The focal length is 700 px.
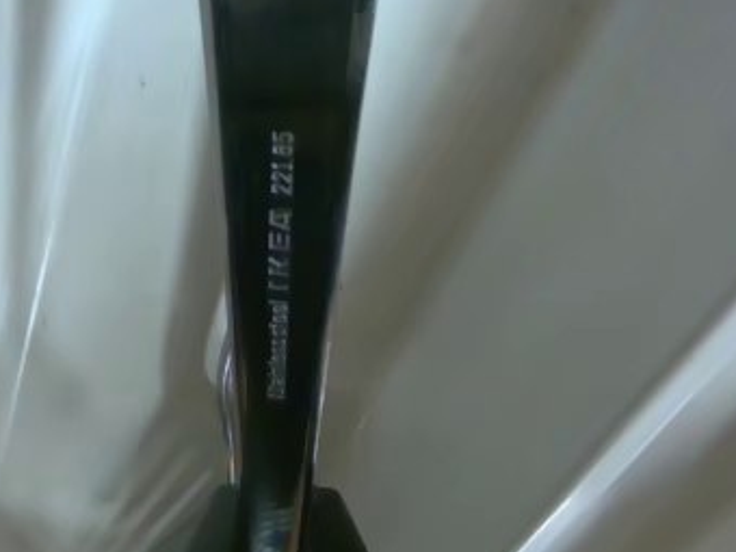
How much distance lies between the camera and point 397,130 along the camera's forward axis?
12.0 cm

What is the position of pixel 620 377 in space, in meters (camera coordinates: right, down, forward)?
(0.054, 0.022, 0.162)

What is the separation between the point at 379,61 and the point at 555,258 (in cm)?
5.3

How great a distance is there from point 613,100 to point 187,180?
74mm

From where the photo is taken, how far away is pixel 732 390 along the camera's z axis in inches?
6.60

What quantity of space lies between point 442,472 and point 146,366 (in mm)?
77

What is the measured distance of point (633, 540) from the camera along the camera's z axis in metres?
0.196

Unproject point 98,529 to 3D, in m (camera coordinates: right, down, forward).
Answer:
(-0.068, 0.064, 0.170)

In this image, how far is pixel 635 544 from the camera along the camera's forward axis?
0.648 feet

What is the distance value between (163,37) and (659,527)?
0.171 metres

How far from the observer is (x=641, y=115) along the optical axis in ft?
0.414

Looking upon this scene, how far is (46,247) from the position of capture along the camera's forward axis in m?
0.125

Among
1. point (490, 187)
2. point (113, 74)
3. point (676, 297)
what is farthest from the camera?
point (676, 297)

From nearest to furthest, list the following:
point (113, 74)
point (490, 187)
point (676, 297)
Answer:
point (113, 74), point (490, 187), point (676, 297)

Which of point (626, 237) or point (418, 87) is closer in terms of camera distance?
point (418, 87)

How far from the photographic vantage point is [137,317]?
0.448 ft

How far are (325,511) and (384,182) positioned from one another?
0.062 metres

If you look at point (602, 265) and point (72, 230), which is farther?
point (602, 265)

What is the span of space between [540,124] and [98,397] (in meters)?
0.105

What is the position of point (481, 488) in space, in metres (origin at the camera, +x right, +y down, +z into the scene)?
(0.027, 0.052, 0.180)

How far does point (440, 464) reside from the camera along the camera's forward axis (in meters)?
0.172

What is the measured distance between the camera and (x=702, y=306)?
0.504 ft

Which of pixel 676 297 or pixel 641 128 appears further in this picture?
pixel 676 297
